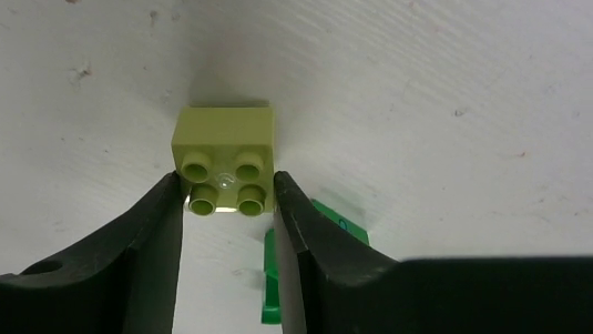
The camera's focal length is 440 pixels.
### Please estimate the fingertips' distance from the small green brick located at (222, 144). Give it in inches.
0.8 in

